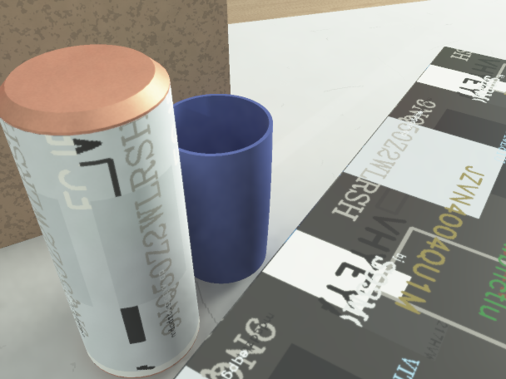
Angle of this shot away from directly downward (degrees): 51
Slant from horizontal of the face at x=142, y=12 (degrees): 90
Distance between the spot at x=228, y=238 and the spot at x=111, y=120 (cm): 11.2
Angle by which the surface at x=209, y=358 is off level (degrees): 0
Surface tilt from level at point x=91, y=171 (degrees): 90
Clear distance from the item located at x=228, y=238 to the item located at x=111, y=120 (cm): 1.1
